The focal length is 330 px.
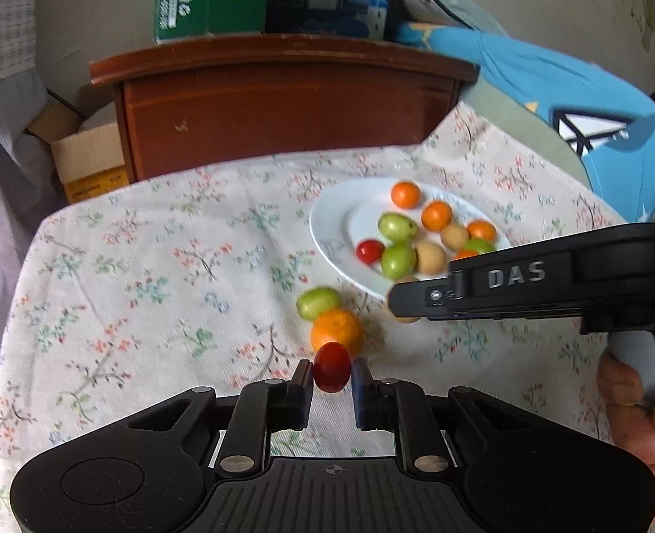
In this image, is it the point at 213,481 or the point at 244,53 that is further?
the point at 244,53

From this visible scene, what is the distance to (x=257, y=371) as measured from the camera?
7.80 inches

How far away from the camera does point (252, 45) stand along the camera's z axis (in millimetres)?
282

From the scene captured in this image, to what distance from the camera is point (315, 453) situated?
0.527 feet

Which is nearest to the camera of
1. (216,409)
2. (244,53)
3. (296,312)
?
(216,409)

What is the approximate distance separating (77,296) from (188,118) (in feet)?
0.72

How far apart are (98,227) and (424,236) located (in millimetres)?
342

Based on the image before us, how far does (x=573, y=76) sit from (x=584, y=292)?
1.226ft

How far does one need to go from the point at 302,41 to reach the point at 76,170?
37.8 centimetres

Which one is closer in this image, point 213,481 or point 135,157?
point 213,481

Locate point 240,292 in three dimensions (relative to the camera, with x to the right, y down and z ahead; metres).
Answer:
(-0.066, 0.019, 0.246)

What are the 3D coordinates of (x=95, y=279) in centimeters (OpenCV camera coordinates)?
(-20.5, 0.8, 24.1)

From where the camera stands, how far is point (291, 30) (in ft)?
1.63

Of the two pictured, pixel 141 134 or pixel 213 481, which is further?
pixel 141 134

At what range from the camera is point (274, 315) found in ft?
0.76

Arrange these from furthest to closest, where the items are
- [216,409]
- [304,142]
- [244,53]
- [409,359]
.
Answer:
1. [304,142]
2. [244,53]
3. [409,359]
4. [216,409]

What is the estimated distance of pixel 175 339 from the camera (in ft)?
0.69

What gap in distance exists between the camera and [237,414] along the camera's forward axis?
80 mm

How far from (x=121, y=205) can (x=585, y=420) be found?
486 millimetres

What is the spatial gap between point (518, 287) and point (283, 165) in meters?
0.35

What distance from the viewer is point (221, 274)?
0.845ft

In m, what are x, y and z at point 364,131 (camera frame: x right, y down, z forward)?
(0.050, -0.184, 0.424)

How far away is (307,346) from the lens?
0.22 m
